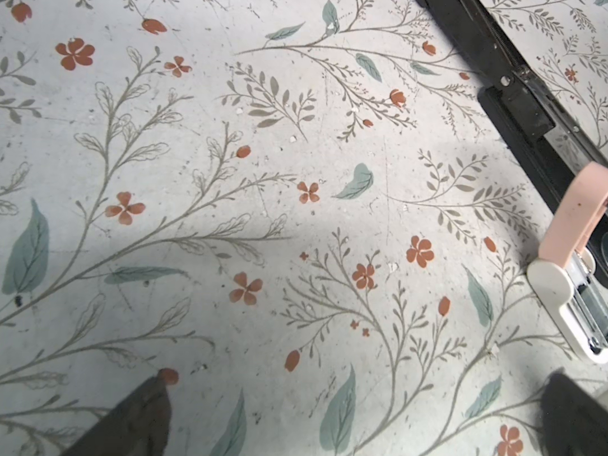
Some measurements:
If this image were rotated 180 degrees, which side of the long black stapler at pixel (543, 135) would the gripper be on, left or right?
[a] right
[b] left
[a] right
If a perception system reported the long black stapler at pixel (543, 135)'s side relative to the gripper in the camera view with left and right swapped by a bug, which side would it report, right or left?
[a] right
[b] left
[b] left
